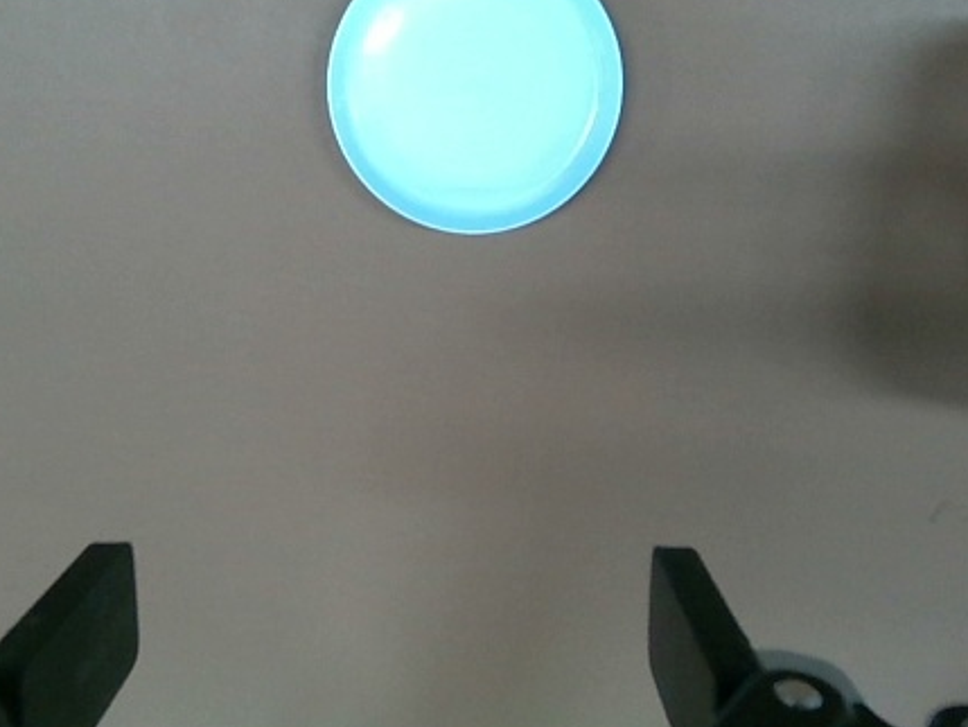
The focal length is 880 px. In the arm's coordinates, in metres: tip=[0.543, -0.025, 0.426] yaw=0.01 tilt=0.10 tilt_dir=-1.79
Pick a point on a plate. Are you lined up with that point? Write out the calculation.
Plate: at (477, 50)
Going straight down, the gripper lands at: (446, 241)
Error right in the image ≈ 0.023 m
Error up in the image ≈ 0.123 m
Image right, in the arm's axes = (cos(yaw), sin(yaw)) = (cos(0.01), sin(0.01)) = (1.000, 0.010)
Image up, in the arm's axes = (-sin(yaw), cos(yaw)) = (-0.010, 1.000)
Move = error right · image right + error up · image up = 0.023 · (1.000, 0.010) + 0.123 · (-0.010, 1.000) = (0.022, 0.123) m
Goal = tip + move = (0.543, -0.025) + (0.022, 0.123) = (0.565, 0.098) m
Length of the move = √(0.022² + 0.123²) = 0.125 m
Lined up (within 0.02 m)? 0.125 ≥ 0.02, so no
